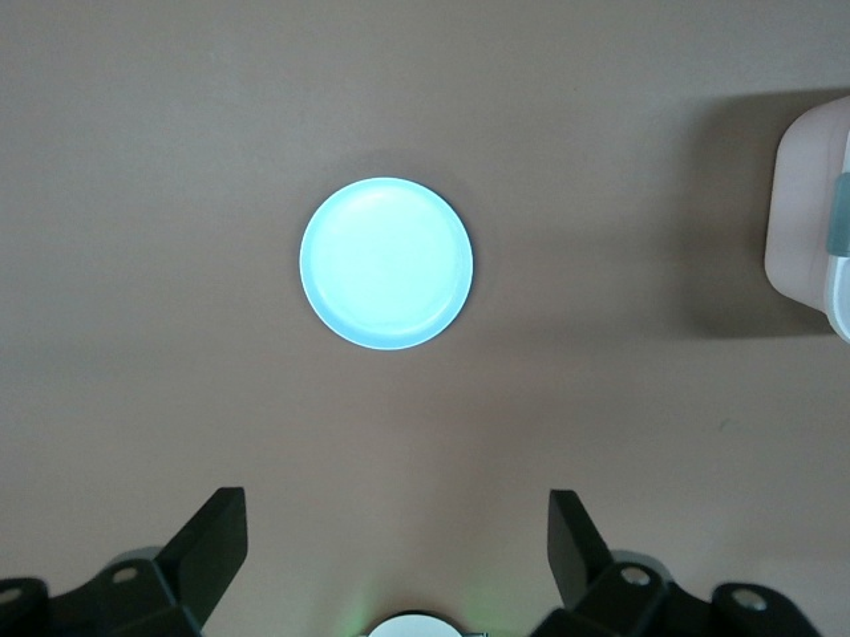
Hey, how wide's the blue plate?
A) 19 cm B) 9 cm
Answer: A
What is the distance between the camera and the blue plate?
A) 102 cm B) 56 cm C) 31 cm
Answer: B
